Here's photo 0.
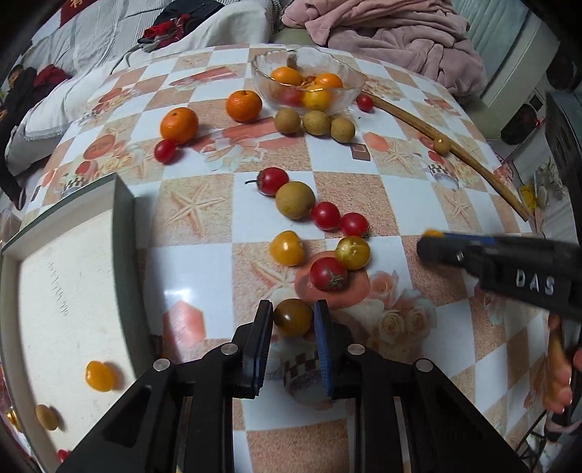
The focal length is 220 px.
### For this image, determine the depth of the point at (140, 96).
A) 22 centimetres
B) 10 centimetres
A) 22 centimetres

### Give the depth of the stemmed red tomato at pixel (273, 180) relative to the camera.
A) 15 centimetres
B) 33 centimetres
A) 15 centimetres

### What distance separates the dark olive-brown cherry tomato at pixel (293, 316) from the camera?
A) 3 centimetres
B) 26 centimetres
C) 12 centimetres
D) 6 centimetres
C) 12 centimetres

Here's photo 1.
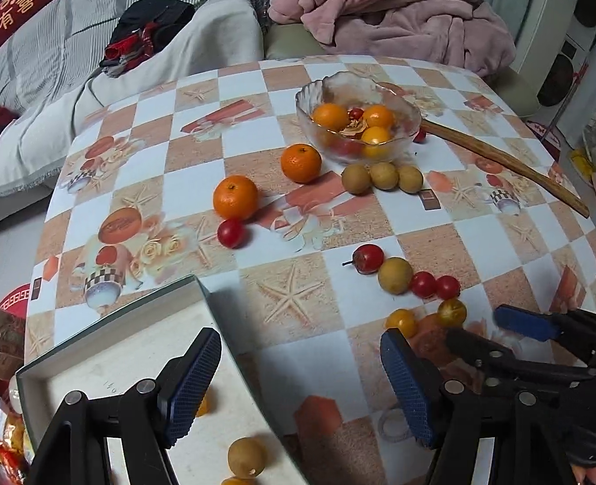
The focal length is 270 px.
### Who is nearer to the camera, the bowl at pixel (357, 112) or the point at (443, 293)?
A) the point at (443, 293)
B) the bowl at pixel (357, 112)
A) the point at (443, 293)

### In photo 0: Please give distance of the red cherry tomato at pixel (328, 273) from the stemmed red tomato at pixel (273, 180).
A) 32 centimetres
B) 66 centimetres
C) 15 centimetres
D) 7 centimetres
D) 7 centimetres

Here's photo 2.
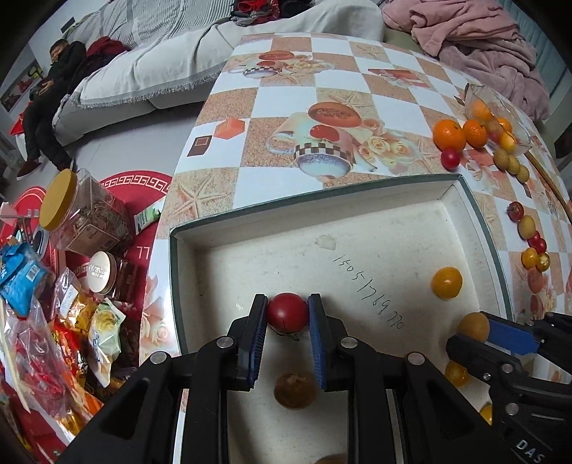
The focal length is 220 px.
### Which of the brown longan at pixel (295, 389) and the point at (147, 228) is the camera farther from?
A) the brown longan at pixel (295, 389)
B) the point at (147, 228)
B) the point at (147, 228)

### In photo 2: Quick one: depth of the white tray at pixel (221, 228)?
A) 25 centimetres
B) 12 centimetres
B) 12 centimetres

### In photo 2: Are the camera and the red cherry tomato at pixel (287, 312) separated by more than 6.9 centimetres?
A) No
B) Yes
B) Yes

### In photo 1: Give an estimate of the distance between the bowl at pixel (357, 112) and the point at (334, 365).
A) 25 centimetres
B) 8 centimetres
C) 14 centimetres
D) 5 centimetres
A) 25 centimetres

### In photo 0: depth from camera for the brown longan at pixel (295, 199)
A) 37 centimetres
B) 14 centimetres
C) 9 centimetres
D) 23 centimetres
B) 14 centimetres

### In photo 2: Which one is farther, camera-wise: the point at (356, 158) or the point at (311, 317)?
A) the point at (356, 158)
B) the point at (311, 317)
A) the point at (356, 158)

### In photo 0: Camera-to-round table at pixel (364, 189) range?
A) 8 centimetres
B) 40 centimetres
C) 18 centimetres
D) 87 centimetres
C) 18 centimetres

